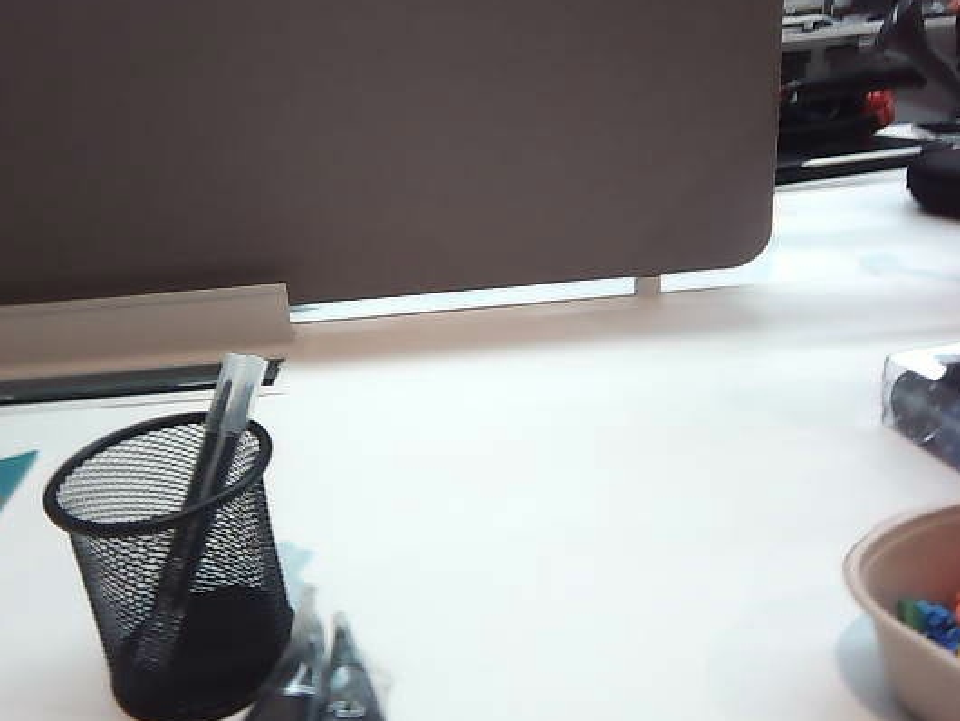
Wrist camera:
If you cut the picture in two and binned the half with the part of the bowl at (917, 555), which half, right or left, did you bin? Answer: right
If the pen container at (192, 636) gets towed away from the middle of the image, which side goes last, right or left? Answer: right
